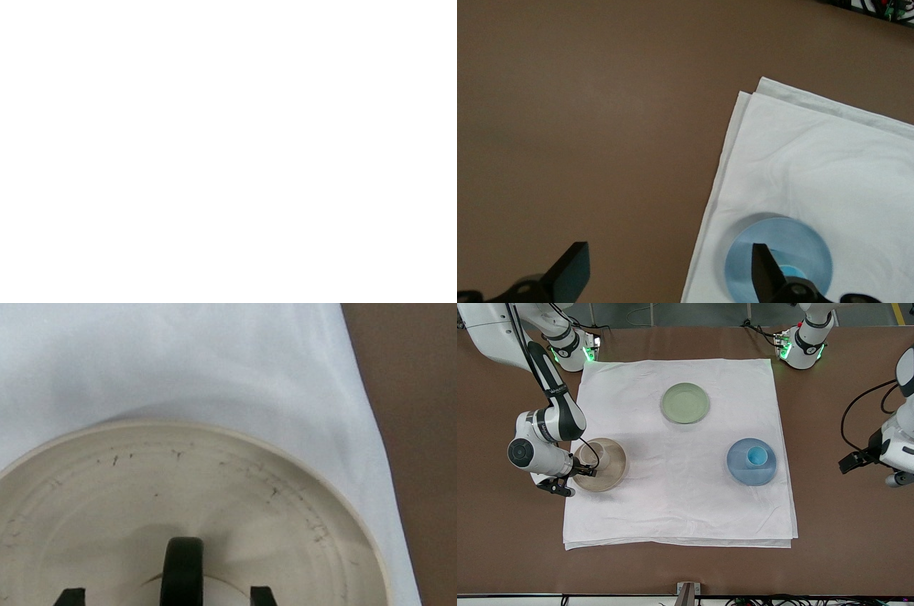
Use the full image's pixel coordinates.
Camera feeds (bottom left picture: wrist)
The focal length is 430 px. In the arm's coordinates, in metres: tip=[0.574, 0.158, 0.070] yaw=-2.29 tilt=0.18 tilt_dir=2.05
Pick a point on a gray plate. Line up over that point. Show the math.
Gray plate: pixel (117, 492)
Spot straight below the gripper: (167, 605)
Offset right in the image ≈ -0.032 m
Offset up in the image ≈ 0.023 m
Image right, in the arm's axes = (cos(yaw), sin(yaw)) = (cos(-2.29), sin(-2.29)) = (-0.659, -0.752)
Image up, in the arm's axes = (-sin(yaw), cos(yaw)) = (0.752, -0.659)
Move = offset right * image right + offset up * image up = -0.032 * (-0.659, -0.752) + 0.023 * (0.752, -0.659) = (0.038, 0.009) m
New position = tip + move = (0.574, 0.158) + (0.038, 0.009) = (0.612, 0.167) m
Distance to move = sqrt(0.038^2 + 0.009^2) = 0.039 m
Lined up before the move (within 0.02 m)? 0.039 >= 0.02, so no
